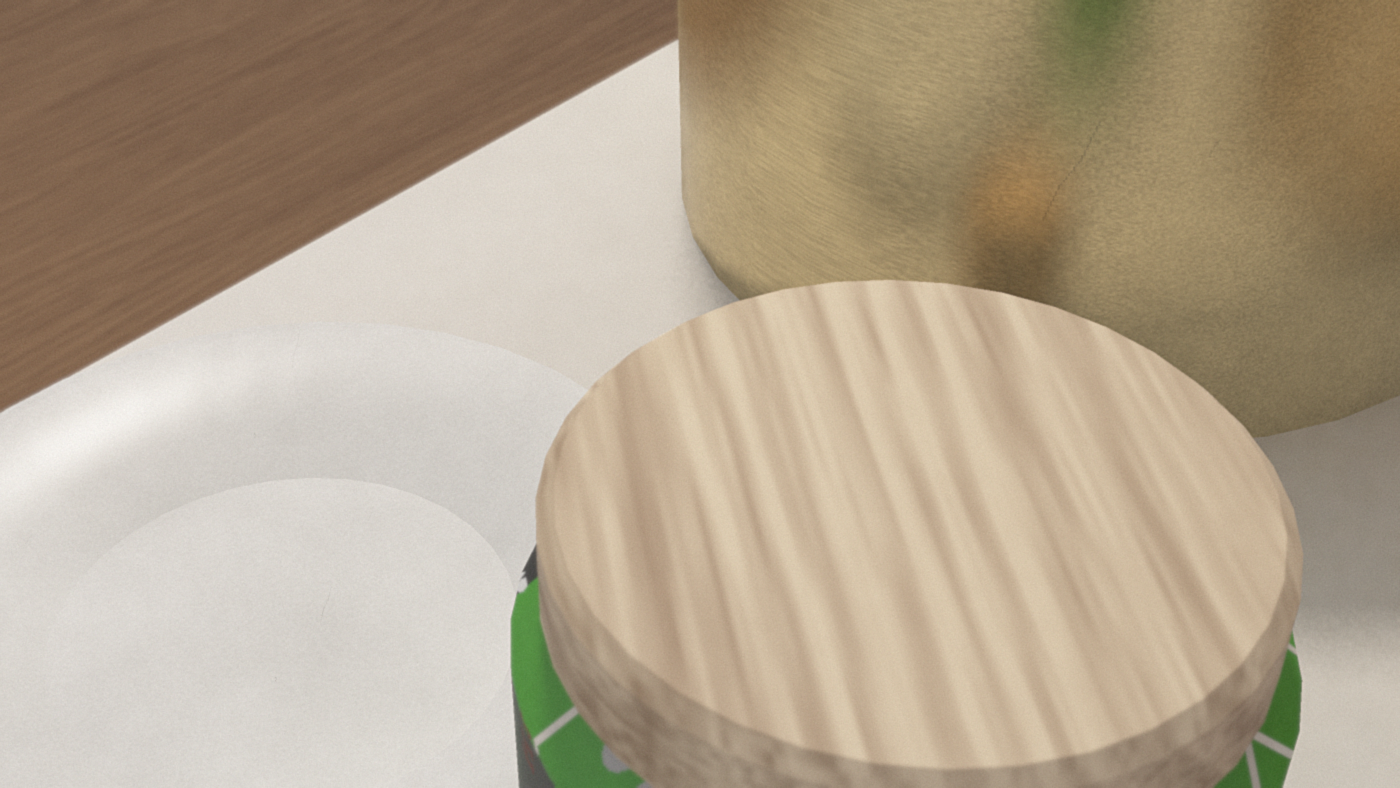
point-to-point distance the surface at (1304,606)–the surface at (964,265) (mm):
90
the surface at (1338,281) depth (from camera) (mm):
381
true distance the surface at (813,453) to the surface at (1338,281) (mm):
205
